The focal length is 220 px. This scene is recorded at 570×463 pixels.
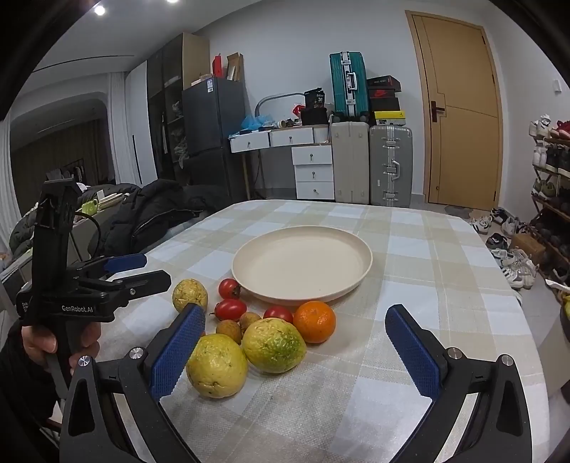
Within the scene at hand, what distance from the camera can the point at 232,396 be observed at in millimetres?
140

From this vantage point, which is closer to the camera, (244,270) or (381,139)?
(244,270)

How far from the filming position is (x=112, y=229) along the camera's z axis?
0.574 metres

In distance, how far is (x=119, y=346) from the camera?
16.4 cm

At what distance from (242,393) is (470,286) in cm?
30.1

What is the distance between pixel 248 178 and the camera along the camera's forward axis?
2.224 m

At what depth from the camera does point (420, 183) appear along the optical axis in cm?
189.8

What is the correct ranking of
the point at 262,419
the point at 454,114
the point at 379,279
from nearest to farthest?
the point at 262,419
the point at 379,279
the point at 454,114

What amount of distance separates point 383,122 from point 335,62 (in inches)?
26.78

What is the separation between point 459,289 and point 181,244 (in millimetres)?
462

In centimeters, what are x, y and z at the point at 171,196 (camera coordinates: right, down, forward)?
(-49.3, -20.0, 75.7)

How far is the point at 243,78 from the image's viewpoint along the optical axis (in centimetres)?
185.8

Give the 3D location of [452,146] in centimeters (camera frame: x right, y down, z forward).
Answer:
(156.5, -99.3, 158.6)

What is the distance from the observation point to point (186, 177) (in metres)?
2.330

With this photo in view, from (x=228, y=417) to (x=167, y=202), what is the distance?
810 millimetres

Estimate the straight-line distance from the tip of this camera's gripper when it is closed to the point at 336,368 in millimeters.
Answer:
82

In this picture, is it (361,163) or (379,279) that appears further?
(361,163)

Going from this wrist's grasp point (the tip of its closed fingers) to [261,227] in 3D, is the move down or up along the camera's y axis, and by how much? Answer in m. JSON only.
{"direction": "up", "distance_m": 0.075}

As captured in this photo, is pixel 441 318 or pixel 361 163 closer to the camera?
pixel 441 318

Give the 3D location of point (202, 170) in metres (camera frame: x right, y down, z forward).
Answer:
(-0.993, -0.808, 2.090)

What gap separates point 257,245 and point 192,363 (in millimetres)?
222

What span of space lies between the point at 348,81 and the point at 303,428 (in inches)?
78.84

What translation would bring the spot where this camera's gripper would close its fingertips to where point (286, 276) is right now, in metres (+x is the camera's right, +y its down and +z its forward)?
(-0.012, 0.003, 0.150)

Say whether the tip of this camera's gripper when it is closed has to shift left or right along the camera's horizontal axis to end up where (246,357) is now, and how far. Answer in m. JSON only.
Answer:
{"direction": "left", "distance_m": 0.039}

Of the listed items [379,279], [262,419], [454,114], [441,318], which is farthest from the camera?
[454,114]

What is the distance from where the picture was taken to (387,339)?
18.3 centimetres

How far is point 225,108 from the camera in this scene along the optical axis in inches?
69.01
